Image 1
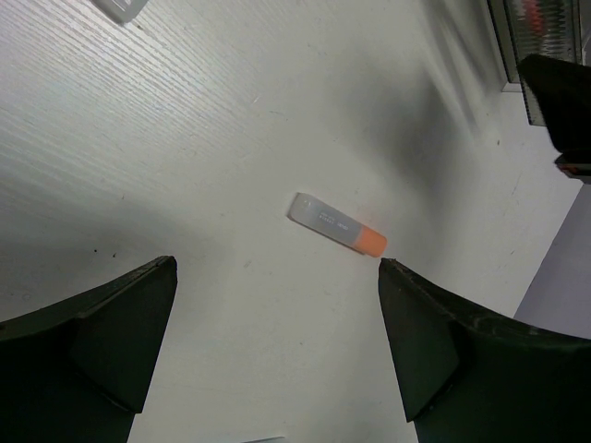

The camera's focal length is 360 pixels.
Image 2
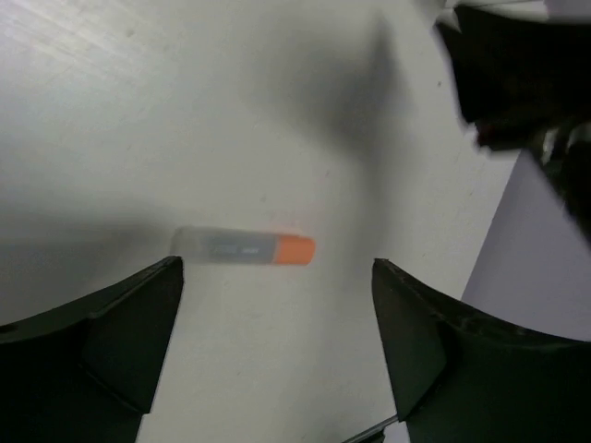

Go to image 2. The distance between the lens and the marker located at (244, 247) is 25 cm.
